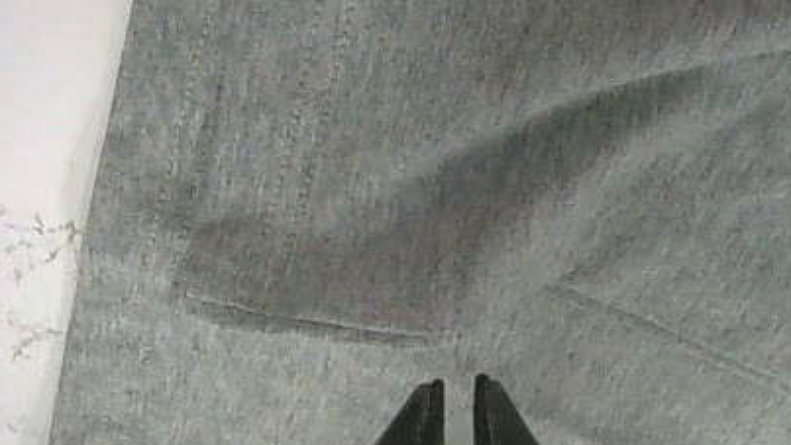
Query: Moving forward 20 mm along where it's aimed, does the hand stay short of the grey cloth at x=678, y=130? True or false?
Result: true
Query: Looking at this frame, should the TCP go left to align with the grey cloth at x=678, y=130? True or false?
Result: false
